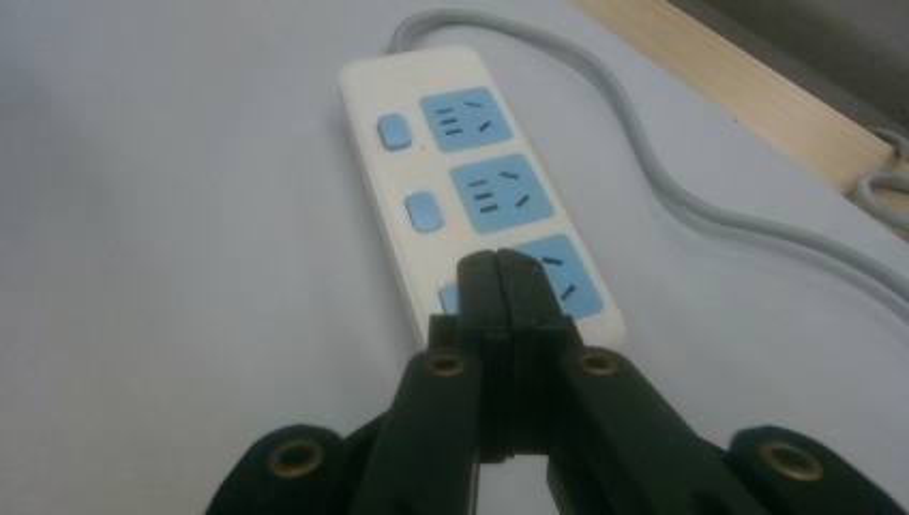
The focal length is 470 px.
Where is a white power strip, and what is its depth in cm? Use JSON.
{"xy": [462, 194], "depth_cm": 18.8}
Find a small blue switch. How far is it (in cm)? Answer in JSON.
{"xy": [421, 204], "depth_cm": 18.4}
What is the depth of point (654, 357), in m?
0.193
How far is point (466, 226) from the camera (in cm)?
18.1
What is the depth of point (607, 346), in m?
0.163
